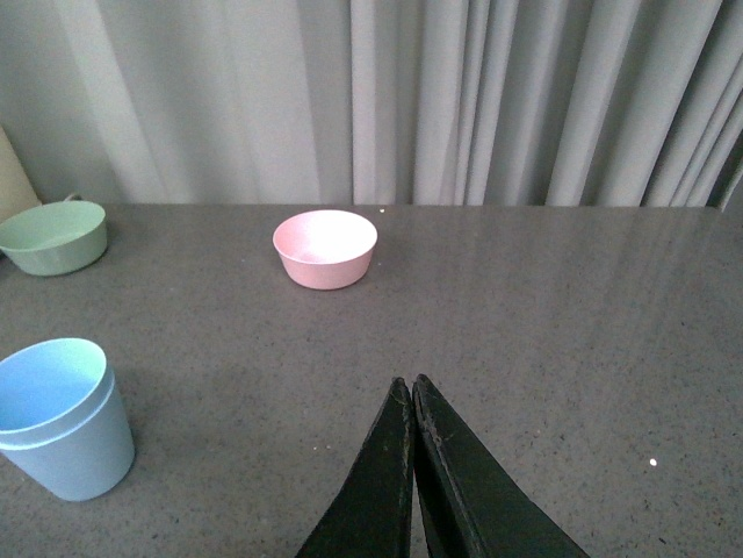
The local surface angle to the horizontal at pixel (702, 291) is 0°.
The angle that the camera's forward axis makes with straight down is 55°.
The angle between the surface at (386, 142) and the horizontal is 87°.
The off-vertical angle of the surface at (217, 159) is 4°.
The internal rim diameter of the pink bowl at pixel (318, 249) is 12 cm.
